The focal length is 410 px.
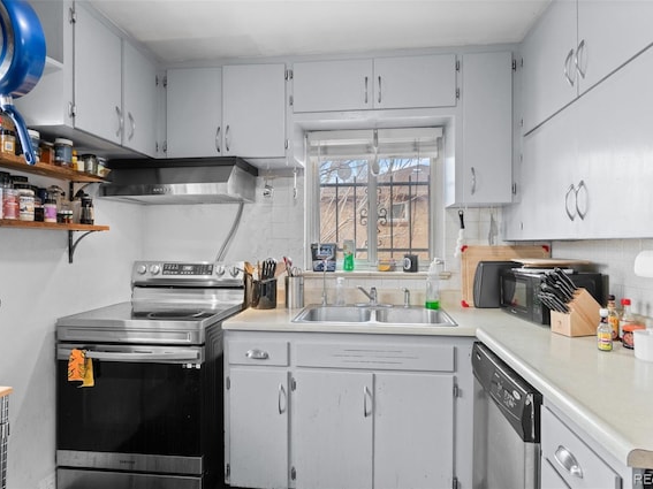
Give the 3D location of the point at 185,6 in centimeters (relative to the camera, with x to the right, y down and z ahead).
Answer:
(-67, -114, 198)

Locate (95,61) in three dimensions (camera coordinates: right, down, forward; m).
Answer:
(-1.10, -0.88, 2.00)

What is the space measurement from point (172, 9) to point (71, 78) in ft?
1.89

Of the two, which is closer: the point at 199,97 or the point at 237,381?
the point at 237,381

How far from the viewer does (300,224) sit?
9.00ft

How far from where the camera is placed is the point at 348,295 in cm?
264

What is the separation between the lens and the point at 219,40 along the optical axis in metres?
2.29

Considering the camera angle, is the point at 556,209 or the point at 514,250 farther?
the point at 514,250

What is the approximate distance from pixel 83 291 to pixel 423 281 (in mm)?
1980

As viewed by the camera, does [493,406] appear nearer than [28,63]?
No

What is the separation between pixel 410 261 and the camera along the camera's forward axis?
8.48ft

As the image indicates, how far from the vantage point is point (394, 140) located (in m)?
2.71

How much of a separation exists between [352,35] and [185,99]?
106 centimetres

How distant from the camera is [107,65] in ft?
6.84

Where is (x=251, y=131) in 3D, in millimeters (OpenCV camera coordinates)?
(-438, -665, 2430)

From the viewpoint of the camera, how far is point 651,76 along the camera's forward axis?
117cm

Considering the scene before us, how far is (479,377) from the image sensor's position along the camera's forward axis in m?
1.69

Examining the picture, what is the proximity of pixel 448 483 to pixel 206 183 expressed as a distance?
1.97 metres

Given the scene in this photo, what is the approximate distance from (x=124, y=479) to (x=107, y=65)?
2.05 m

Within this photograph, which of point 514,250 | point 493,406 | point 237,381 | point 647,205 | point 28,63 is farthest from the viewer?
point 514,250

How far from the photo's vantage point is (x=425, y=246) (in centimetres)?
273

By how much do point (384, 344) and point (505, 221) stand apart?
1172 millimetres

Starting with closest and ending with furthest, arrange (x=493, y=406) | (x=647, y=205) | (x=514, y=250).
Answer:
(x=647, y=205) → (x=493, y=406) → (x=514, y=250)
